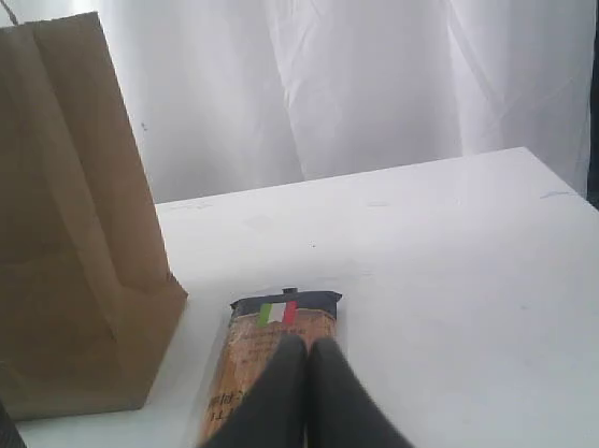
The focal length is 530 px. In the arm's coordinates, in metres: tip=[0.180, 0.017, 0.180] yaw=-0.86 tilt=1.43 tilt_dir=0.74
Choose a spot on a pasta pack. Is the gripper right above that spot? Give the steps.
Pasta pack: pixel (270, 334)
Where the gripper would land: below the image
Gap right in the image ≈ -0.064 m
Gap up in the image ≈ 0.237 m
Image right, in the arm's axes = (cos(yaw), sin(yaw)) = (cos(-0.86), sin(-0.86)) = (0.652, -0.758)
Image up, in the arm's axes = (-sin(yaw), cos(yaw)) = (0.758, 0.652)
Move = gap right × image right + gap up × image up = -0.064 × (0.652, -0.758) + 0.237 × (0.758, 0.652) = (0.138, 0.203) m
Goal = tip + move = (0.180, 0.017) + (0.138, 0.203) = (0.318, 0.220) m
Distance to move = √(0.138² + 0.203²) = 0.245 m
Lined up (within 0.02 m)? 0.245 ≥ 0.02, so no
